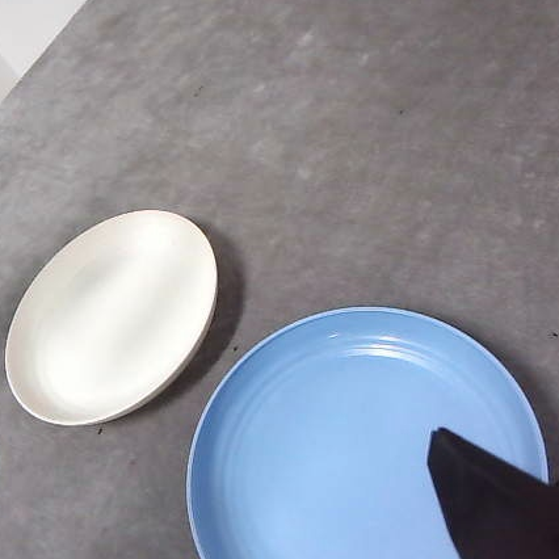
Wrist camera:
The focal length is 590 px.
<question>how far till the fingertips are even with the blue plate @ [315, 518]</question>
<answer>17.1cm</answer>
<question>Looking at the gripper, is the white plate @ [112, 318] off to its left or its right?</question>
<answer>left</answer>
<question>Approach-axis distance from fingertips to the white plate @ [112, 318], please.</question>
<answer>35.9cm</answer>
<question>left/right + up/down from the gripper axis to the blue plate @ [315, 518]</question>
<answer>right 6.0cm / down 16.6cm</answer>
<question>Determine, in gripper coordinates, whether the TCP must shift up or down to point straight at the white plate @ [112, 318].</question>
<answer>down</answer>
